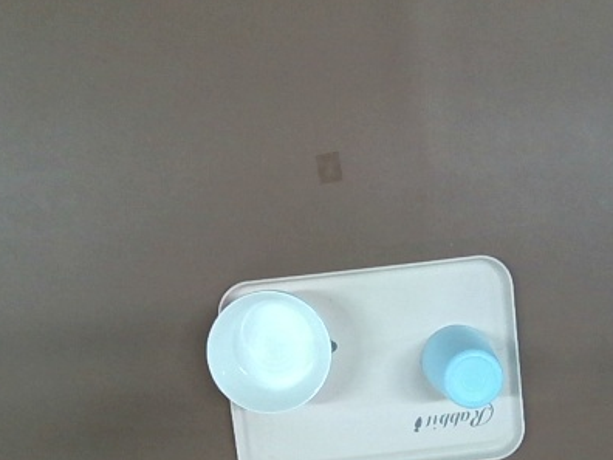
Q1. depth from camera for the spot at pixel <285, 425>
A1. 24.6 inches

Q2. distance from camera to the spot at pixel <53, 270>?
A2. 25.1 inches

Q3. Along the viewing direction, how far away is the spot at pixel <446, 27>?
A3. 24.3 inches

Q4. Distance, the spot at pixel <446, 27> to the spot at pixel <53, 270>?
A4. 18.7 inches

